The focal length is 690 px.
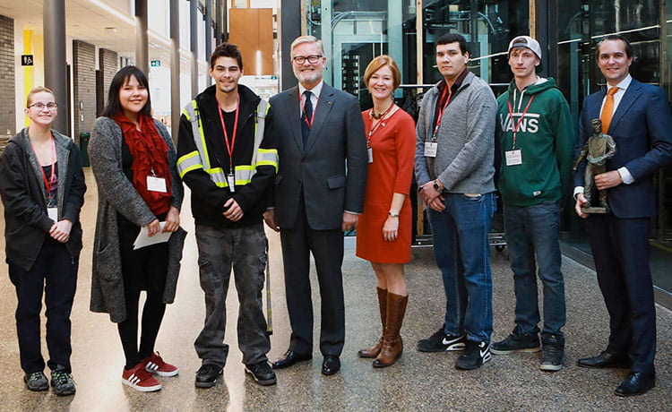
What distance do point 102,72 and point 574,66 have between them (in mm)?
21149

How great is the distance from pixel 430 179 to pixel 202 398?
1.66m

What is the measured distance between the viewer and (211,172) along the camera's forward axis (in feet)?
10.6

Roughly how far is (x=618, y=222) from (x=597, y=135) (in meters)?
0.43

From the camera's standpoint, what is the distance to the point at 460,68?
361 centimetres

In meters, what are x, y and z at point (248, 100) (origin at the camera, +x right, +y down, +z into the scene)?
(-0.42, -0.50, 3.30)

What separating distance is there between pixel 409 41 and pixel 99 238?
4.86m

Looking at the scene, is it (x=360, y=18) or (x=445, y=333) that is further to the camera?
(x=360, y=18)

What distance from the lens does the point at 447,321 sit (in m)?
3.93

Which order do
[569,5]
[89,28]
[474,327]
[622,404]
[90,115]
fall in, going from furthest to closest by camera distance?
[90,115], [89,28], [569,5], [474,327], [622,404]

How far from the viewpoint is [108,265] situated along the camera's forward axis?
10.3 ft

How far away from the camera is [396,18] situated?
7.21m

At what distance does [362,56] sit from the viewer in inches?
285

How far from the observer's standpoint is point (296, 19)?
23.3ft

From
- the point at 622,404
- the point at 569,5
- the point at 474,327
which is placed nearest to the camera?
the point at 622,404

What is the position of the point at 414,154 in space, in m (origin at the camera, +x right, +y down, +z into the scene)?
(0.40, -0.26, 3.54)

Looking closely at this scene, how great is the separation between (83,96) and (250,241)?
20.7 meters

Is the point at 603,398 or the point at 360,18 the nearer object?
the point at 603,398

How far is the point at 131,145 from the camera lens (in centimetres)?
313

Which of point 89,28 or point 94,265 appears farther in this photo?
point 89,28

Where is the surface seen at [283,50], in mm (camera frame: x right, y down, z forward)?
(-544, -1614, 7156)

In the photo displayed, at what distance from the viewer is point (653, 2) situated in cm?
530

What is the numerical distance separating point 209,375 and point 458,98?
1.89m
